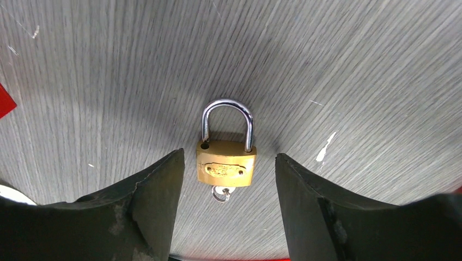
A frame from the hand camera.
- Tell me the gap between the fingertips and the small brass padlock.
- 0.008 m
